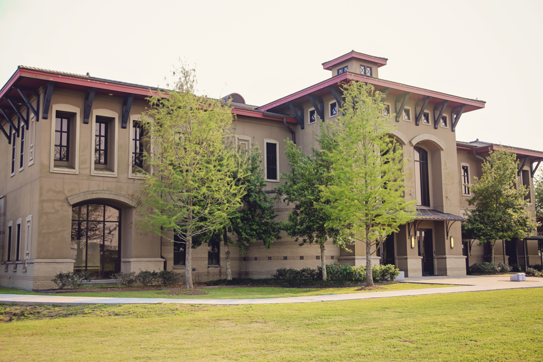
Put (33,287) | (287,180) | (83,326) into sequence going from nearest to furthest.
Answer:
(83,326), (33,287), (287,180)

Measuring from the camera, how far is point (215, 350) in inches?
351

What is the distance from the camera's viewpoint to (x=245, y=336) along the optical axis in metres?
10.0

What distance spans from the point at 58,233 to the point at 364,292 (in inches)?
583

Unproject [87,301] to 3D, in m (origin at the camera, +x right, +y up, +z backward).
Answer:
(-5.59, -3.65, -14.81)

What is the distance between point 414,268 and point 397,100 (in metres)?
10.4

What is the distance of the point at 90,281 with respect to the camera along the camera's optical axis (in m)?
24.5

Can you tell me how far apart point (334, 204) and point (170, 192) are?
24.0 ft

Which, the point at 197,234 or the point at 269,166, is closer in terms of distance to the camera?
the point at 197,234

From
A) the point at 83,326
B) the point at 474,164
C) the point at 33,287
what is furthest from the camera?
the point at 474,164

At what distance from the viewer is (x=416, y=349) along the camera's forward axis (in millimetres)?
8977

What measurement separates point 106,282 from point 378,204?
14.3 metres

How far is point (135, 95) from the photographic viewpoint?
1022 inches

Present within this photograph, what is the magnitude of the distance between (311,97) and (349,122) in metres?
8.29

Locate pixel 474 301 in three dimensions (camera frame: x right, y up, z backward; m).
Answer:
(6.28, -3.73, -15.13)

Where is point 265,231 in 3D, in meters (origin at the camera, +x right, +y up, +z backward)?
(-0.30, -2.67, -25.62)

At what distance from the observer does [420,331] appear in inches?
408

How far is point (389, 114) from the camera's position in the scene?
30297mm

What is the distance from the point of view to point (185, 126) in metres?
21.2

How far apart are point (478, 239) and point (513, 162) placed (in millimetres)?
6205

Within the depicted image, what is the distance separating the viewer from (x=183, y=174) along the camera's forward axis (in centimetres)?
2038
